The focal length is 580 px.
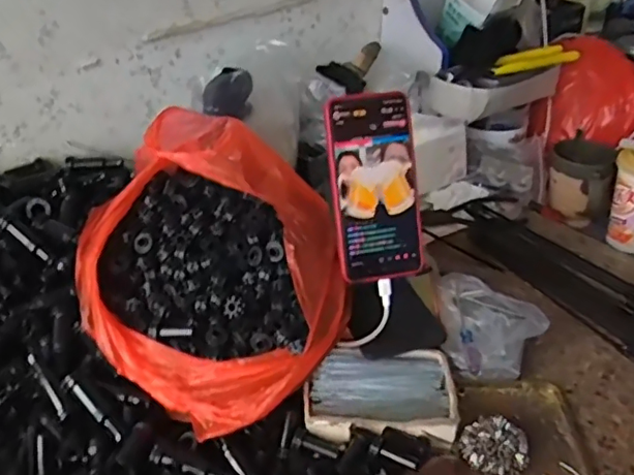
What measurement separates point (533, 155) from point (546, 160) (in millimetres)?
35

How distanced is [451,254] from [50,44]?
1.761ft

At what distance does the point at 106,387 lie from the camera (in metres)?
0.487

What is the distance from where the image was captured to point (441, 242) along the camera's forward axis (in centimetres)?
74.6

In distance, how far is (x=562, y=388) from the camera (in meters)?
0.546

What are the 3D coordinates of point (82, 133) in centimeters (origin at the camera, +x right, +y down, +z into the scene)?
(-29.2, -12.9, 70.8)

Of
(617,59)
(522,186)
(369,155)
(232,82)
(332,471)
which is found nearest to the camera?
(332,471)

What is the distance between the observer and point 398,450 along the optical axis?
18.46 inches

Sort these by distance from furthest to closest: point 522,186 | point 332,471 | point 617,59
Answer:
point 617,59 → point 522,186 → point 332,471

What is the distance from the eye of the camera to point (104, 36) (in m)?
0.677

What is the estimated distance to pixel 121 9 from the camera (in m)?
0.682

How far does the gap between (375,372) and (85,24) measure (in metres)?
0.506

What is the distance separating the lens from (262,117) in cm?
72.6

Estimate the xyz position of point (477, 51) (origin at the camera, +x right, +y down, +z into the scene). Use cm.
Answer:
(24.4, -28.5, 89.7)

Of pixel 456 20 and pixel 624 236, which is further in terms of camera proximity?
pixel 456 20

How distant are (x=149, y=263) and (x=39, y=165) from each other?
0.265 m

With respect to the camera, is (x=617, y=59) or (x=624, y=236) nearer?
(x=624, y=236)

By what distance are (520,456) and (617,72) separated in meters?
0.647

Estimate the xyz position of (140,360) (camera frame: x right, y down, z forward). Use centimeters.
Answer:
(-14.5, 10.1, 46.8)

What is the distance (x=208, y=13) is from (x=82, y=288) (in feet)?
1.389

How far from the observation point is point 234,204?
56.3 centimetres

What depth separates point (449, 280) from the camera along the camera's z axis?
643 millimetres

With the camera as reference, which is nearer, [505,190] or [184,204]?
[184,204]
